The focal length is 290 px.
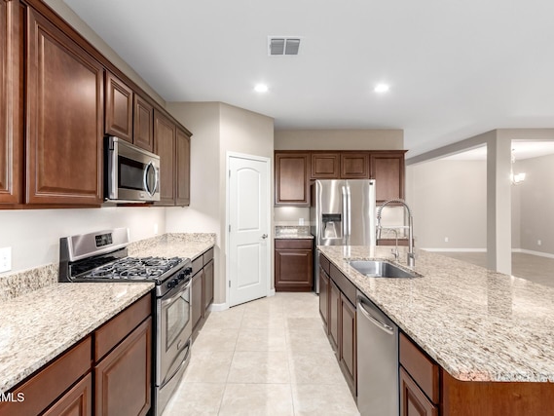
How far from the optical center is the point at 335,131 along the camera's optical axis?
5.17 m

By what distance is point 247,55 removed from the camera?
8.62 feet

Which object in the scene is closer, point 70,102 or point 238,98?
point 70,102

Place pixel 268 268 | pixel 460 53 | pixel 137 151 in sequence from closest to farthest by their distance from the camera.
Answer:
1. pixel 137 151
2. pixel 460 53
3. pixel 268 268

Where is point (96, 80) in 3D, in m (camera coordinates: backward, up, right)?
(-1.72, 0.78, -1.11)

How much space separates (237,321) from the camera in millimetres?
3379

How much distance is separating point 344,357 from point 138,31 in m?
2.99

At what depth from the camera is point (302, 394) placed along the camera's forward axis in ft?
6.96

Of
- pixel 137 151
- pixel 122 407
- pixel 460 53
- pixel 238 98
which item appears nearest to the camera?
pixel 122 407

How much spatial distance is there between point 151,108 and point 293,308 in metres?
2.92

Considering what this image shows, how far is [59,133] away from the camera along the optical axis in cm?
140

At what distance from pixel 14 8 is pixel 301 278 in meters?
4.16

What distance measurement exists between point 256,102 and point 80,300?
3119 millimetres

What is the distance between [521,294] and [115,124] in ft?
8.47

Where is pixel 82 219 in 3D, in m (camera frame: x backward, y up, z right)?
(-2.11, -0.09, -1.47)

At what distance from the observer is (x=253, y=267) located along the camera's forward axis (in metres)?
4.13

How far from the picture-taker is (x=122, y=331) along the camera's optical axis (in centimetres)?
141

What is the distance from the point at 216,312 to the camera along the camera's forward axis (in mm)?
3672

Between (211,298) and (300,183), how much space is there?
231 cm

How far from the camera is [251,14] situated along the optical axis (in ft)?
6.80

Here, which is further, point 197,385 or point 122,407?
point 197,385

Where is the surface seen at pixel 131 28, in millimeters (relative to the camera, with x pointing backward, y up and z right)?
(-2229, 1415, -1149)

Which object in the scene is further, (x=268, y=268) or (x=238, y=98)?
(x=268, y=268)
